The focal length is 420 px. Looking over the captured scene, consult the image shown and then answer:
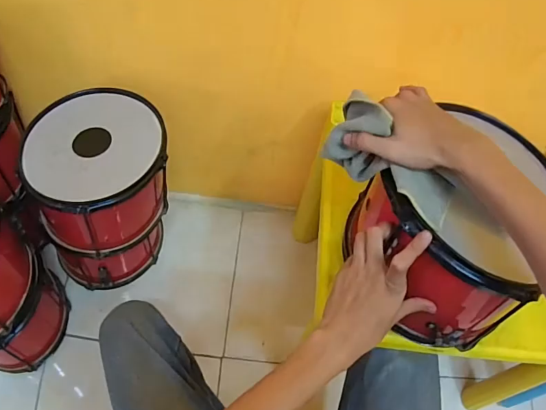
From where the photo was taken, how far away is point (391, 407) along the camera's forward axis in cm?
47.9

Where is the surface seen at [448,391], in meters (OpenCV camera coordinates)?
(0.408, 0.414, 0.842)

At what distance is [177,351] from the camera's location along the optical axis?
1.863 ft

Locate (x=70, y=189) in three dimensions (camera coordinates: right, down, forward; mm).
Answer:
(-318, -36, 616)

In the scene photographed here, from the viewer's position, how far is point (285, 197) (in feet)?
3.510

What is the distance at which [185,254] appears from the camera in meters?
0.996

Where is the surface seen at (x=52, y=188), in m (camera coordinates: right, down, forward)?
(-0.351, -0.040, 0.613)

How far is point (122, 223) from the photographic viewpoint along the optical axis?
75.2 centimetres

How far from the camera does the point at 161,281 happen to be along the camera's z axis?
97.2 centimetres

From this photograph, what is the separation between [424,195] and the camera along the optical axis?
1.292ft

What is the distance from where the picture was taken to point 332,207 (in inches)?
24.22

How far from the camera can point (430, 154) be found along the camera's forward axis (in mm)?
379
